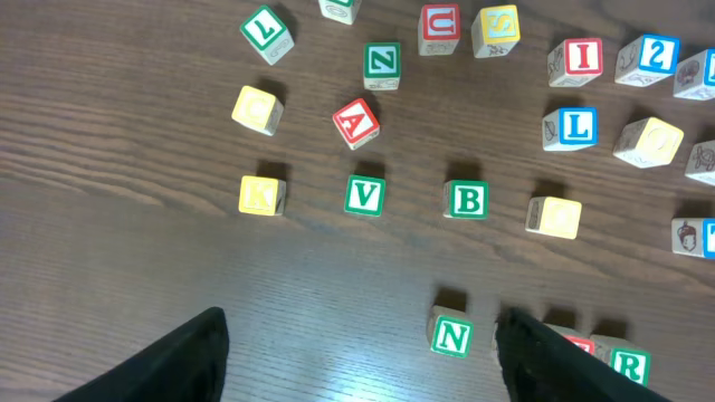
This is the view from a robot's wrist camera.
**Question:** A vertical partition drawn in the image halfway between the yellow cube at (554, 212) and the yellow block at (259, 188) splits the picture in two. Which part holds the yellow cube at (554, 212): left or right?
**Answer:** right

**Question:** Were the photo reflected across its horizontal midline, where would the yellow cube at (554, 212) end up, right or left?
**Answer:** right

**Question:** To guide a person at the camera from the small wooden cube at (574, 60) to the yellow block at (259, 188), do I say go right or left?
**Answer:** left

**Question:** Would turning the camera left swing it toward or away from the small wooden cube at (574, 60)?
**Answer:** away from

**Question:** Were the photo printed and hung upside down on a wall, which of the small wooden cube at (574, 60) or the yellow block at (259, 188) would be seen nearer the floor?
**Answer:** the small wooden cube

